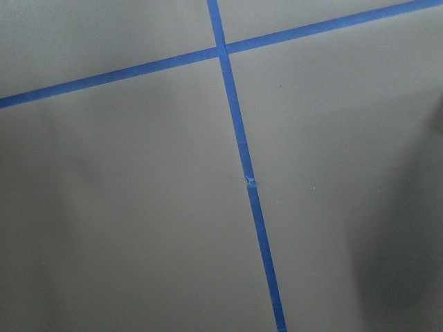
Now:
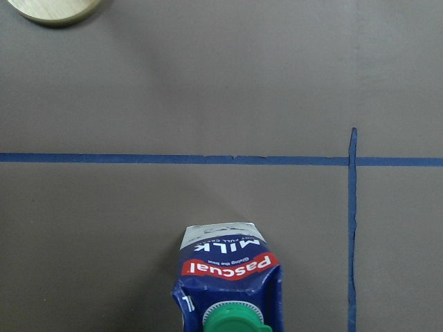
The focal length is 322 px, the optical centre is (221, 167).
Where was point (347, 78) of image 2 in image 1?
out of view
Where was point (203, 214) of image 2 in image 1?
out of view
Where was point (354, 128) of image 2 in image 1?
out of view
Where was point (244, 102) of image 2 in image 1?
out of view
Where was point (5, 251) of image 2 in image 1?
[260, 146]
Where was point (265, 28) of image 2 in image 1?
out of view
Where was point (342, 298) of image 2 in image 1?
out of view
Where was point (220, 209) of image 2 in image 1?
out of view
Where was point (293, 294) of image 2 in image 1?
out of view
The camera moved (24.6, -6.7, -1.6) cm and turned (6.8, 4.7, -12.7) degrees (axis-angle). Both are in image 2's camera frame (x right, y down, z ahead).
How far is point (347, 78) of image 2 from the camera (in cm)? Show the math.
Same point in image 1: out of view, so can't triangulate
Estimated depth ≈ 35.7 cm
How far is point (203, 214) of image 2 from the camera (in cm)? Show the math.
Same point in image 1: out of view, so can't triangulate
Estimated depth ≈ 35.1 cm
